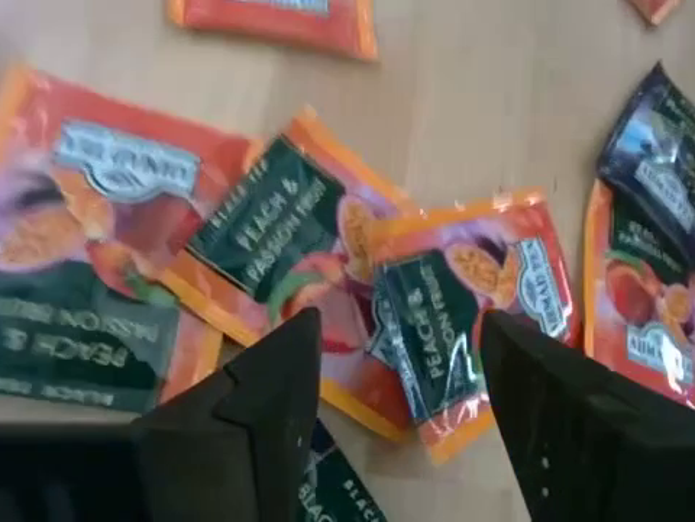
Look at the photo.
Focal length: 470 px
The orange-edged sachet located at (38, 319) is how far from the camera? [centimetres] 10.3
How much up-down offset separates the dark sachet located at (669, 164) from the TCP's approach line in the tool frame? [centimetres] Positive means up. +2.4
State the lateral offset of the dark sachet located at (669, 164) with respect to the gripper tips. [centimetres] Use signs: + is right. +11.4
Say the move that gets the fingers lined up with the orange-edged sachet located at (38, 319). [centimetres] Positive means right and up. (-8.1, +0.7)
